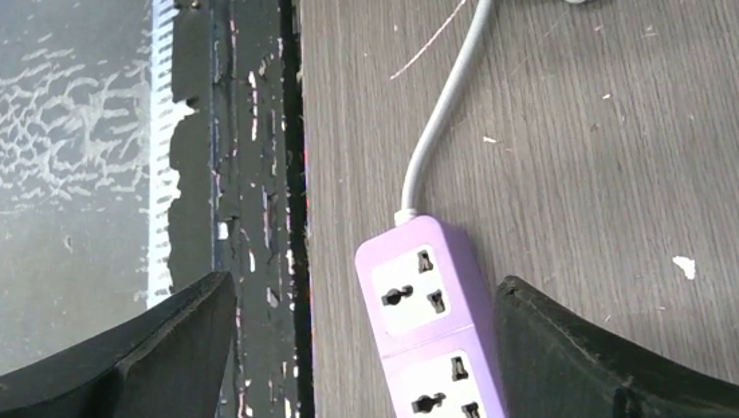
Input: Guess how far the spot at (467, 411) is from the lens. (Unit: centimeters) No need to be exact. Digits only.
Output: 24
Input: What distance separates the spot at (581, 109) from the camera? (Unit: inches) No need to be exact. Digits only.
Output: 11
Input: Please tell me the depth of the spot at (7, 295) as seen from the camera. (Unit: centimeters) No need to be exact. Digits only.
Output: 50
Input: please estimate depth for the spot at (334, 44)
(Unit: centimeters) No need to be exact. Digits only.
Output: 36
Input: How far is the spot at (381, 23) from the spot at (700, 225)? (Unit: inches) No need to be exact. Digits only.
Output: 8
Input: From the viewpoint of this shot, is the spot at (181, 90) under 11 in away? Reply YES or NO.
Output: NO
